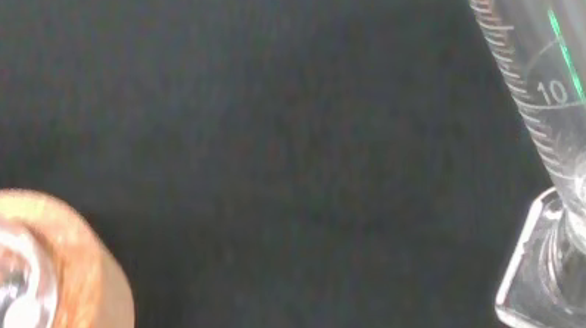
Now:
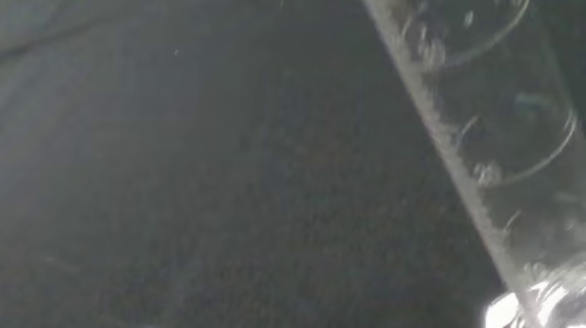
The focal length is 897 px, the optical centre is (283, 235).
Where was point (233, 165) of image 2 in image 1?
out of view
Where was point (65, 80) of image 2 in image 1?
out of view
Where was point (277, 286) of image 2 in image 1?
out of view
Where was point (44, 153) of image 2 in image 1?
out of view
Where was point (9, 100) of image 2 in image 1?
out of view
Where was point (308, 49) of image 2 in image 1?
out of view
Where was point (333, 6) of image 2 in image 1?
out of view
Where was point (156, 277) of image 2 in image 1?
out of view
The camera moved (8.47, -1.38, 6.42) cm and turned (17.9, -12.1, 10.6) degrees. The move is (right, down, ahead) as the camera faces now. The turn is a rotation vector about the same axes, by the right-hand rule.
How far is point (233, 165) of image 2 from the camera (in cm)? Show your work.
Match in image 1: out of view, so can't triangulate
Depth by eye ≈ 37.6 cm
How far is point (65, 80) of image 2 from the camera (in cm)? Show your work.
Match in image 1: out of view, so can't triangulate
Depth by eye ≈ 53.8 cm
